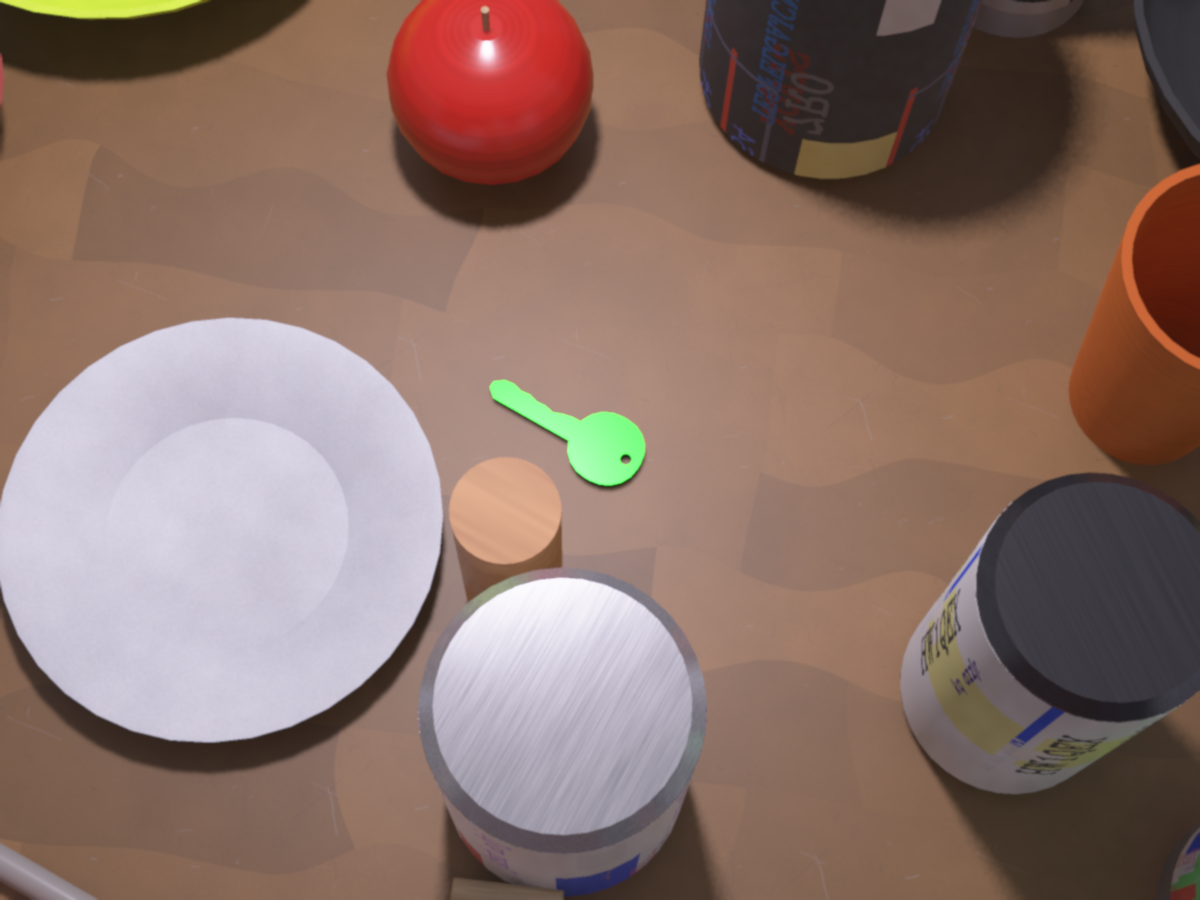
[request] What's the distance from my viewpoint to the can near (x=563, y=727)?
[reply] 45.6 cm
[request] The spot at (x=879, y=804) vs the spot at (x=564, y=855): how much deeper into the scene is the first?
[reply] 10.8 cm
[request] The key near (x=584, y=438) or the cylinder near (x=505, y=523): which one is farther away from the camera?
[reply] the key
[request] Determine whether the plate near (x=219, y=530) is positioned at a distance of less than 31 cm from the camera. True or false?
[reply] false
